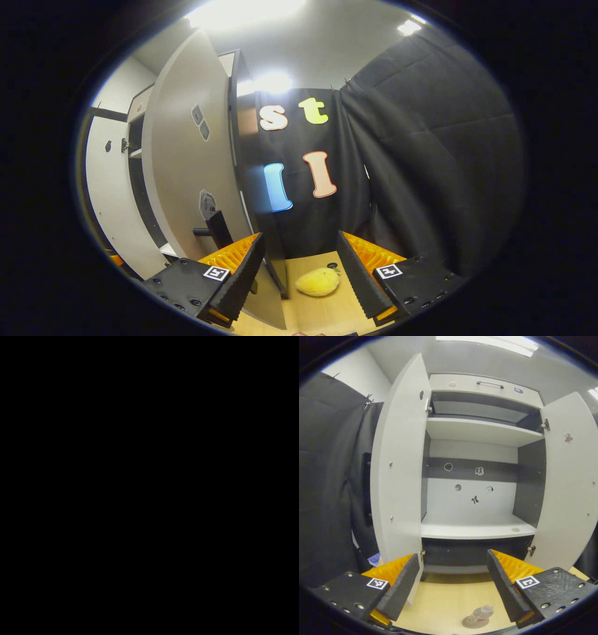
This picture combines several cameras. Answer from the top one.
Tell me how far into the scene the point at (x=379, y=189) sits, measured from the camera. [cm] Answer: approx. 81.7 centimeters
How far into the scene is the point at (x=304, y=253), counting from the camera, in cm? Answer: approx. 83.5 centimeters
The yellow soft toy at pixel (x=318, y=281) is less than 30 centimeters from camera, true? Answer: no
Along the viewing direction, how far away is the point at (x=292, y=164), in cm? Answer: approx. 89.7 centimeters
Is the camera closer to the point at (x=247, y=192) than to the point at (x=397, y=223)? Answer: yes
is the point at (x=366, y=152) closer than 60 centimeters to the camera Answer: no
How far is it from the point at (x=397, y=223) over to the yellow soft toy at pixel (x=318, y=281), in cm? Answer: approx. 55.3 centimeters
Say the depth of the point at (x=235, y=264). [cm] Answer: approx. 7.8 centimeters
